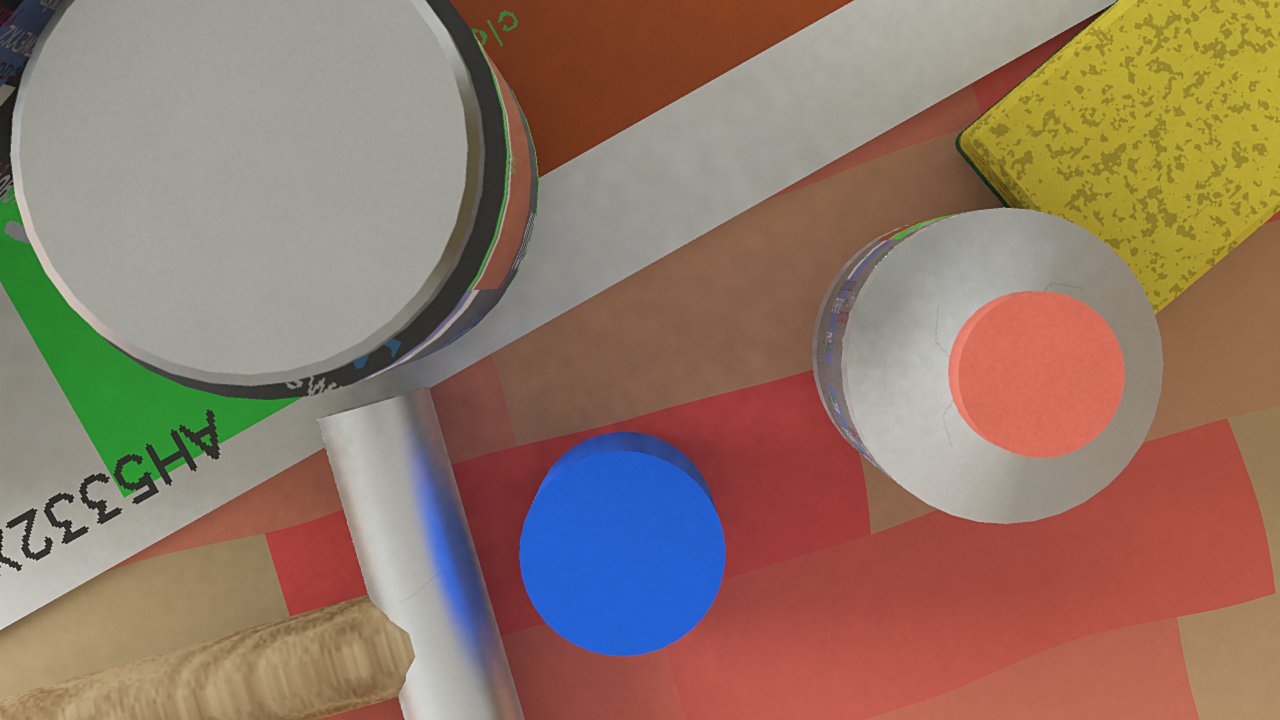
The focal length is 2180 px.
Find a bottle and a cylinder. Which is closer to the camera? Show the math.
Bottle: pixel (990, 362), depth ≈ 39.2 cm
Cylinder: pixel (622, 545), depth ≈ 46.1 cm
Comparison: 39.2 < 46.1
Answer: bottle
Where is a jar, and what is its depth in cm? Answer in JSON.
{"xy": [272, 184], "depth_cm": 36.6}
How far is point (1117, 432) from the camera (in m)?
0.42
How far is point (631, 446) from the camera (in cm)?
47.5
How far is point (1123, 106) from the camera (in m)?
0.49
